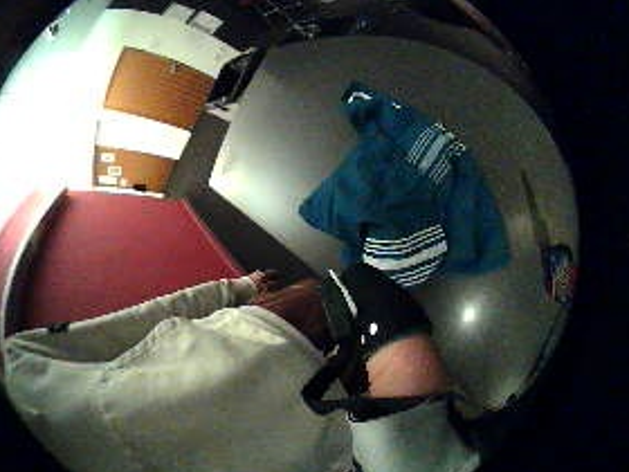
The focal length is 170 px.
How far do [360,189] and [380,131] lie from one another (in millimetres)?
123

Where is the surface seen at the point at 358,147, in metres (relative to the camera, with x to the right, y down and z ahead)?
(0.085, -0.162, 0.301)

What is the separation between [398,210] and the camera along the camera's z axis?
0.806ft

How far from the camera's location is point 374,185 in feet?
0.871

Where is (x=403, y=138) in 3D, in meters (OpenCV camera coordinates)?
(0.156, -0.163, 0.260)

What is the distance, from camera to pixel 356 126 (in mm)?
307

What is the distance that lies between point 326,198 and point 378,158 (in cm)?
11.5

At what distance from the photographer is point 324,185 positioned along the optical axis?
328 mm

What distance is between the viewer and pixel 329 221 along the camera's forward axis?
0.318 m

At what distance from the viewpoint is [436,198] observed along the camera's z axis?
0.233 metres

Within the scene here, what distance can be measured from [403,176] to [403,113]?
127 millimetres

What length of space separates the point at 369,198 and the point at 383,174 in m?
0.048

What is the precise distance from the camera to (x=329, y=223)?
0.319 m

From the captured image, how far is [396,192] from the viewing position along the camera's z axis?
0.821ft

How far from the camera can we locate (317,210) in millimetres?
333

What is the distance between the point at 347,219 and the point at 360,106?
222mm

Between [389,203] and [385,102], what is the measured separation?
0.676 feet

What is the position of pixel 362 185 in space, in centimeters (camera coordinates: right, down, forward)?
(7.9, -8.0, 27.4)
